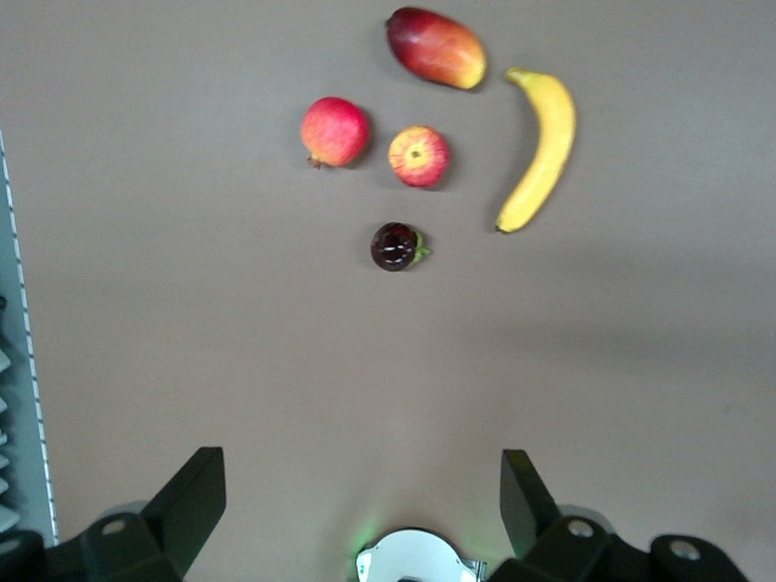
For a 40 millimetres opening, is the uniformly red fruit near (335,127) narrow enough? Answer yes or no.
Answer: no
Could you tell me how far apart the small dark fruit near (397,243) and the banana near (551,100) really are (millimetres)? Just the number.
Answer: 239
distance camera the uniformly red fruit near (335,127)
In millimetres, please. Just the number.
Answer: 535
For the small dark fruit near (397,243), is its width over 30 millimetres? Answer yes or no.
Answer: yes
